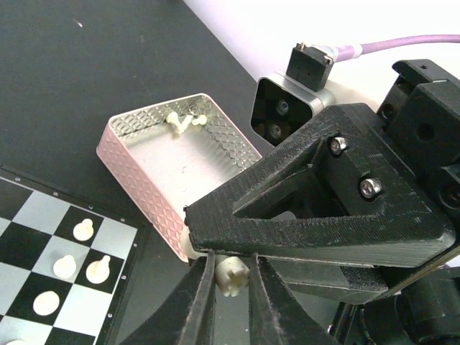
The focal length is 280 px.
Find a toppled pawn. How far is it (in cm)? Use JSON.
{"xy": [98, 271], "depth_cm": 22.7}
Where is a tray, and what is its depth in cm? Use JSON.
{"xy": [167, 169], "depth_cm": 35.6}
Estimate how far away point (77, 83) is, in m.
0.354
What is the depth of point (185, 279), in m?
0.073
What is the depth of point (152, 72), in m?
0.449
